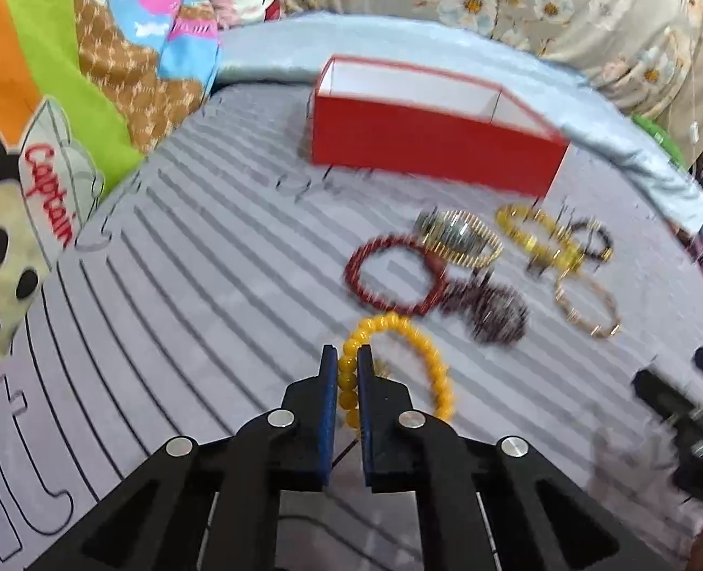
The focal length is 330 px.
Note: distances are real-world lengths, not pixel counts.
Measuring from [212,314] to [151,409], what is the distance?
0.060m

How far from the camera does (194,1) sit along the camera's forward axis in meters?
0.501

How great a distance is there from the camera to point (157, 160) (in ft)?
0.823

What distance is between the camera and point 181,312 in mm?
160

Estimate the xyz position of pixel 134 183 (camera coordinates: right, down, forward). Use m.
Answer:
(-0.181, -0.083, 0.225)

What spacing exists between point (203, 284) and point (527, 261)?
0.217 metres

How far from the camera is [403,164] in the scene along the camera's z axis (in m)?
0.261

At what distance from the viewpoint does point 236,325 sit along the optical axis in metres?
0.161

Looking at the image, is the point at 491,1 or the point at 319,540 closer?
the point at 319,540

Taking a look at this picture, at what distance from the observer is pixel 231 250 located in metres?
0.192

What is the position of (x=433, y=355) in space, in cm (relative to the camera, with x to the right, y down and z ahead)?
(4.0, 3.4, 15.5)

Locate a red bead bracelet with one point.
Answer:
[390, 269]

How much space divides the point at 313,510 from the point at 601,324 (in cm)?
21.6

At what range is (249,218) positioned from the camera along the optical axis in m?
0.211

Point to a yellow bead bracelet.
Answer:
[409, 335]

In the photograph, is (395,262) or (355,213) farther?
(355,213)

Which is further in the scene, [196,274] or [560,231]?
[560,231]

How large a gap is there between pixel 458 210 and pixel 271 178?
0.485 feet

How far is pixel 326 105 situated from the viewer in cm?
22.2
